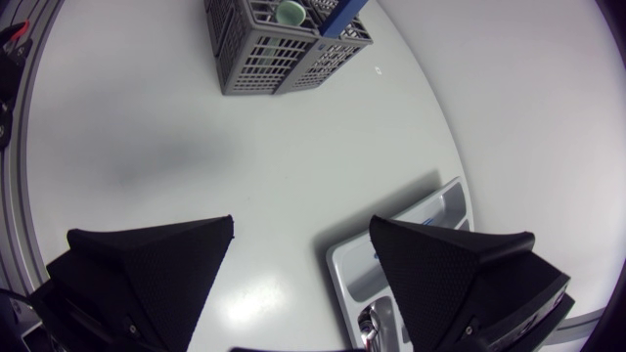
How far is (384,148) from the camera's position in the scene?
36.3cm

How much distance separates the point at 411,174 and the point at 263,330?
1.165 ft

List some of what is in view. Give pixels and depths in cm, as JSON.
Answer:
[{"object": "basket", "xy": [269, 44], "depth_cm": 17.4}]

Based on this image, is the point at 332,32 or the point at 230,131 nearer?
the point at 332,32

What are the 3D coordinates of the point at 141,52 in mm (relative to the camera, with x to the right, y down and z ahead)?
(-206, -142, 199)

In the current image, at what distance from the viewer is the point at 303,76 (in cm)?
25.6

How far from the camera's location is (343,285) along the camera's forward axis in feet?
0.730

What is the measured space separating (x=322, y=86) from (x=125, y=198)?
30.2 centimetres

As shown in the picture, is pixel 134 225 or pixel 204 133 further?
pixel 204 133

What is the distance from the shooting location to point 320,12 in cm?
18.5

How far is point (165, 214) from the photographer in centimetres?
18.2

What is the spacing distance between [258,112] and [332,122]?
11.0 centimetres

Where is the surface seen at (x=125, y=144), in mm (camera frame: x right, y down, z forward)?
(-184, -21, 175)

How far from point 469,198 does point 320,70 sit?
23.35 inches

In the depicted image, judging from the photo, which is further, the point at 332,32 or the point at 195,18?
the point at 195,18

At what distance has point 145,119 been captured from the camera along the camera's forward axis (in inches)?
7.51

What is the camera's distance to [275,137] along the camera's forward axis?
26.5 cm

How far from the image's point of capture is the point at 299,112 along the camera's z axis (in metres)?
0.292
